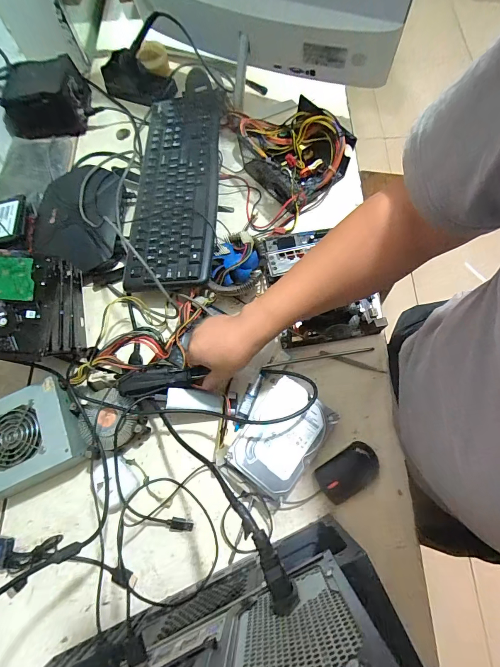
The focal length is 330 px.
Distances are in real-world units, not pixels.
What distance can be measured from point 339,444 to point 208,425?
0.664 ft

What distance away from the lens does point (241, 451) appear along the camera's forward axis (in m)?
0.456

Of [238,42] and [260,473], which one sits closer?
[260,473]

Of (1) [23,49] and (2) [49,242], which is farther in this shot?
(1) [23,49]

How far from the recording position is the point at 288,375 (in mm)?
492

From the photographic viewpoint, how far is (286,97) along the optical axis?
0.705 m

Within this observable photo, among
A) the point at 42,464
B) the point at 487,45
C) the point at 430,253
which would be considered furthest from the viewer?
the point at 487,45

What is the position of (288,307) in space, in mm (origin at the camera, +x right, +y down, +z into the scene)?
(45, -30, 377)

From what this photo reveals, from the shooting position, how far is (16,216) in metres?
0.550

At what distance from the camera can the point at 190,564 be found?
0.450 meters

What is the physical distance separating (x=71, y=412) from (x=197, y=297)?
253 millimetres

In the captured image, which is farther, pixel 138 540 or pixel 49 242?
pixel 49 242

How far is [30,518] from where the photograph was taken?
46.9 centimetres

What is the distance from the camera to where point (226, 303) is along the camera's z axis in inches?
22.43

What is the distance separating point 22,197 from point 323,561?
69.1 centimetres

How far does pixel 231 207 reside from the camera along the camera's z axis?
64.0 centimetres

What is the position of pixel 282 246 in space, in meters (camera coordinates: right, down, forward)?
(0.059, -0.159, 0.595)

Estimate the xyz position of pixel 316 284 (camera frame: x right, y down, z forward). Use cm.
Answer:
(7.5, -5.5, 36.6)

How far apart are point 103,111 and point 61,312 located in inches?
17.54

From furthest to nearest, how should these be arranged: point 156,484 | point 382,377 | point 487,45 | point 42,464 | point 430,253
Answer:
1. point 487,45
2. point 382,377
3. point 156,484
4. point 42,464
5. point 430,253

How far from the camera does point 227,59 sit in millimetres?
651

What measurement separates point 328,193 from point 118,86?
472 mm

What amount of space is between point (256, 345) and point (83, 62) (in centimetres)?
73.2
